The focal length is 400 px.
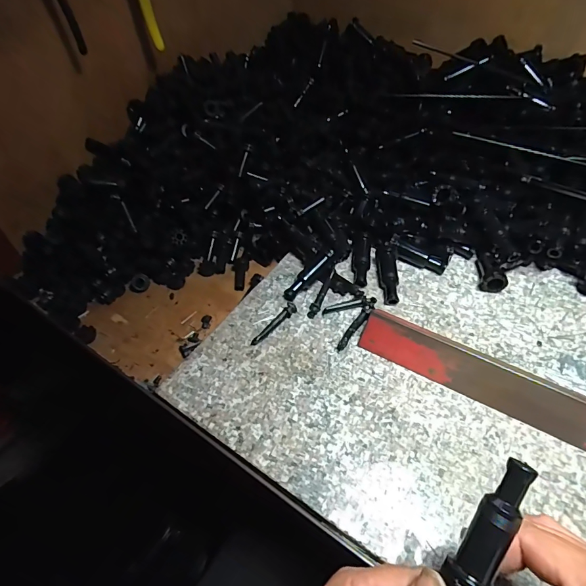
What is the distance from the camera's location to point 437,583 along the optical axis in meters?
0.189

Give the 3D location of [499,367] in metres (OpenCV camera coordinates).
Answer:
(0.172, 0.062, 0.330)

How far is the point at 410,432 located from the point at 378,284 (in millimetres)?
162

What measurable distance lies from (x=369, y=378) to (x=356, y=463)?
76 mm

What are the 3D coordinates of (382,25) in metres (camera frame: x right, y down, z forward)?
(0.140, -0.417, 0.620)

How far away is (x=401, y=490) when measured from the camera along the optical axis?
0.297m

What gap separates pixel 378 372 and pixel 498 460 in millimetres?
113

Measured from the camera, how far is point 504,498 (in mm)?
190

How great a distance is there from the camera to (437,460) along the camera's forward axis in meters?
0.309

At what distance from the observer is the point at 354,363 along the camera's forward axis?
36.6cm

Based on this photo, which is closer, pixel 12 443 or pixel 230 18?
pixel 230 18

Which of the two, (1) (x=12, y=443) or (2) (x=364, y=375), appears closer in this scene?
(2) (x=364, y=375)

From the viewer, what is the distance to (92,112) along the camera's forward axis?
0.462 m

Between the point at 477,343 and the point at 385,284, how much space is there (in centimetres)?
10.3

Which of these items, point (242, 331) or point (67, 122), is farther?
point (67, 122)

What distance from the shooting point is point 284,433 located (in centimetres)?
32.4

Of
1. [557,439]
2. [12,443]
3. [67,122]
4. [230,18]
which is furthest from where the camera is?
[12,443]

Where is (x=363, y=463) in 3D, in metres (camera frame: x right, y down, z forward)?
(0.055, 0.133, 0.309)

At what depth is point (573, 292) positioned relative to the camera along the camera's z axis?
42.0cm

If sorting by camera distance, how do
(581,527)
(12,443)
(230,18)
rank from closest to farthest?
(581,527), (230,18), (12,443)

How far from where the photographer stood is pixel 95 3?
427 millimetres

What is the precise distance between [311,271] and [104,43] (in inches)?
13.68

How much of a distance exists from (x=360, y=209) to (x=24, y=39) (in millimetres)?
385
